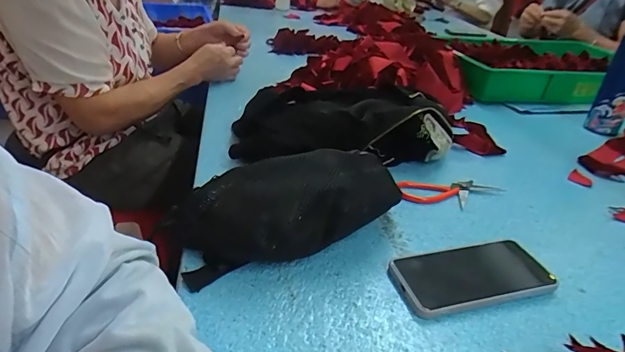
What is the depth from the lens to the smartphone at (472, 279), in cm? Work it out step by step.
Opposite edges: (397, 291), (542, 265)
Physical size across the view ~ 15.7 cm
Size in pixels = sqrt((542 - 397)**2 + (291 - 265)**2) = 147 px
Focal length ~ 410 px
Depth = focal length * physical size / size in pixels = 410 * 15.7 / 147 = 43.8 cm
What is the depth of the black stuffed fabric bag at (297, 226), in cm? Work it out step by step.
Opposite edges: (179, 242), (392, 175)
Physical size across the view ~ 24.8 cm
Size in pixels = sqrt((392 - 179)**2 + (242 - 175)**2) = 223 px
Depth = focal length * physical size / size in pixels = 410 * 24.8 / 223 = 45.6 cm
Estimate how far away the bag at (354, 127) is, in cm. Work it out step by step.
Opposite edges: (231, 125), (451, 125)
Physical size across the view ~ 36.1 cm
Size in pixels = 451 - 231 = 220 px
Depth = focal length * physical size / size in pixels = 410 * 36.1 / 220 = 67.3 cm
